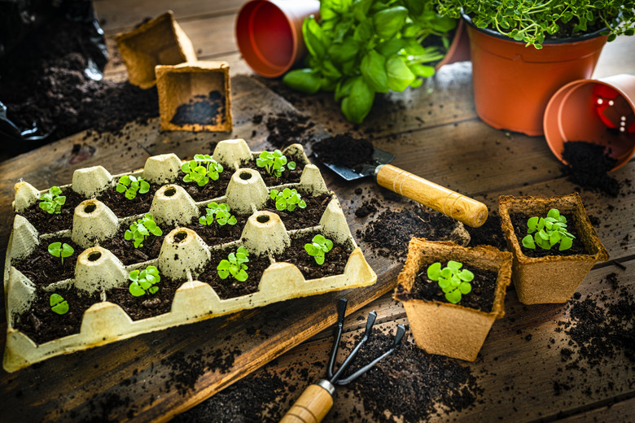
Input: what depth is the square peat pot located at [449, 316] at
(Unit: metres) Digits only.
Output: 0.598
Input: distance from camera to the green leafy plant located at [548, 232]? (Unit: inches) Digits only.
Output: 25.8
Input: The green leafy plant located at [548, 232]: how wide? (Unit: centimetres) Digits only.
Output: 5.2
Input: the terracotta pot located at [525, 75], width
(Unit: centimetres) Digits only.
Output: 16.4
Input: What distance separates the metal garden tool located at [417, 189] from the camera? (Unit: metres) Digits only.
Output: 0.727
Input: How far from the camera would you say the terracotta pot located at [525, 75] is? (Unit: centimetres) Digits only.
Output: 81.7
